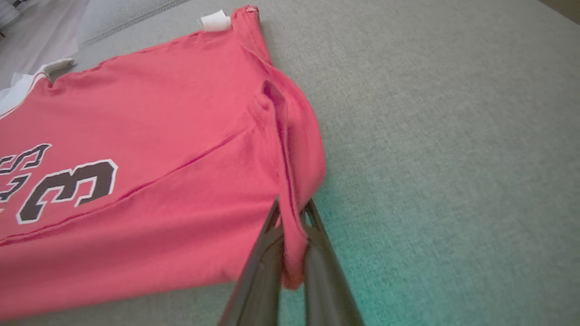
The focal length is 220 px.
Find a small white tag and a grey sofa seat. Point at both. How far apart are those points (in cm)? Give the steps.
Small white tag: at (215, 21), depth ≈ 20.8 cm
Grey sofa seat: at (453, 136), depth ≈ 13.4 cm
Gap in the image plane ≈ 21.0 cm
Depth gap = 20.8 - 13.4 = 7.4 cm
Straight-line distance = √(gap in the image plane² + depth gap²) = √(21.0² + 7.4²) = 22.3 cm
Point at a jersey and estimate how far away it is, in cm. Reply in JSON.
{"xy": [158, 113], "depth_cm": 17.5}
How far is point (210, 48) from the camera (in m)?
0.20
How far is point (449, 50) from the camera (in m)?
0.16
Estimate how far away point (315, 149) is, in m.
0.12
